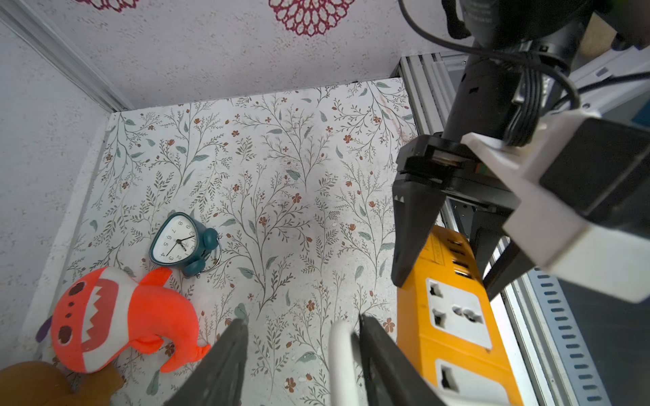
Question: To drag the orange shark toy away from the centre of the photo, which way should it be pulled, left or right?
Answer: left

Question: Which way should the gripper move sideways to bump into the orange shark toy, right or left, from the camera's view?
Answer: left

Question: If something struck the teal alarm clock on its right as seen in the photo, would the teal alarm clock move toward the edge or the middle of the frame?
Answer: the edge

